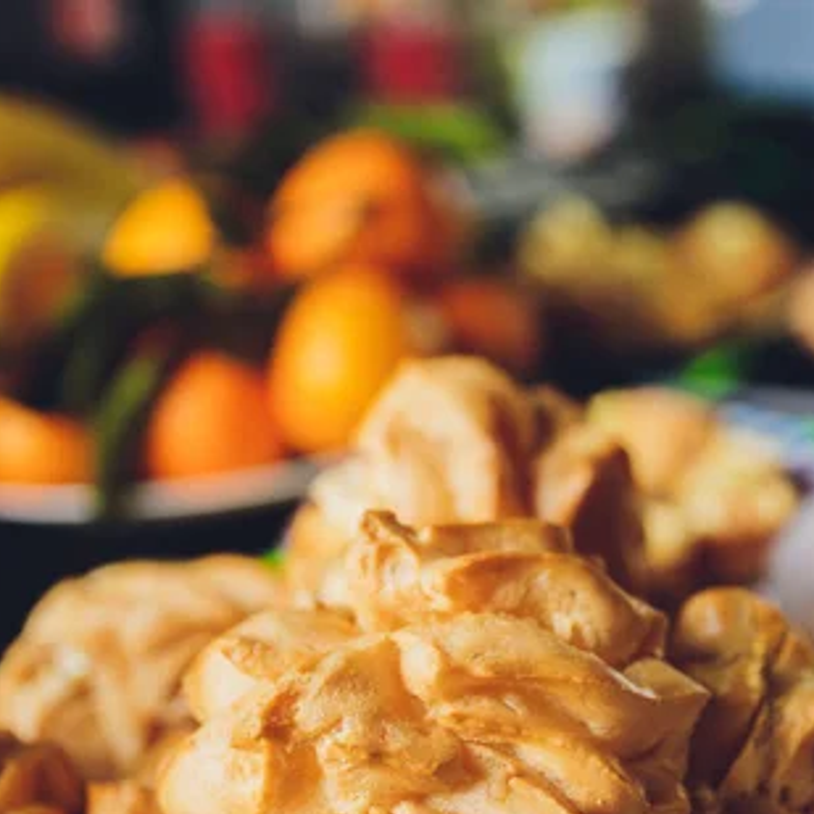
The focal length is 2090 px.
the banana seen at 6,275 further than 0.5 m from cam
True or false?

true

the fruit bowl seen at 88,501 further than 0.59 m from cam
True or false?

true

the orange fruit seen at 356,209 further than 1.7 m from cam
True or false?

false

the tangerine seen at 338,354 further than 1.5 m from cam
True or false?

false

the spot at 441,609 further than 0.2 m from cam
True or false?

true

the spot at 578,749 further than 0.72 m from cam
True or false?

false

